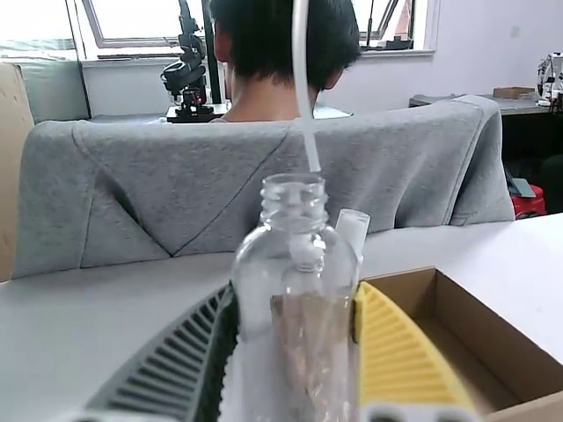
[request] How far does pixel (535, 325) sit from pixel (466, 338) in metres?
[reply] 0.08 meters
[request] Please tell me the depth of pixel (463, 76) as seen from the camera. Use metres.
[reply] 2.34 meters
[request] What's the distance from my viewpoint to pixel (535, 325) in metres?
[reply] 0.35 meters
[request] Can you tell how far pixel (554, 71) is from the camera in metres?
[reply] 1.86 meters
